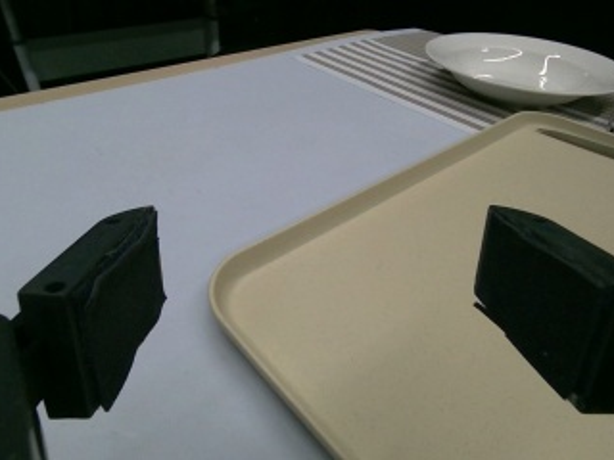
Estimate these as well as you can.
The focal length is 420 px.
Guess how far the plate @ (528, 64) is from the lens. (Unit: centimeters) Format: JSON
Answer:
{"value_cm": 51.8}
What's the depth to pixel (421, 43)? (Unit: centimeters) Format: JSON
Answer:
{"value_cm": 63.0}
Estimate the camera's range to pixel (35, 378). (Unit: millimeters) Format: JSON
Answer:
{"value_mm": 65}
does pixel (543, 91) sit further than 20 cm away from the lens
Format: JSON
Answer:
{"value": true}
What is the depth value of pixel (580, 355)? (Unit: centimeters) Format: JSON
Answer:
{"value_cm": 7.4}
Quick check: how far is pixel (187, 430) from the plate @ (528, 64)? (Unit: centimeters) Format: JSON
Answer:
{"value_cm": 55.6}
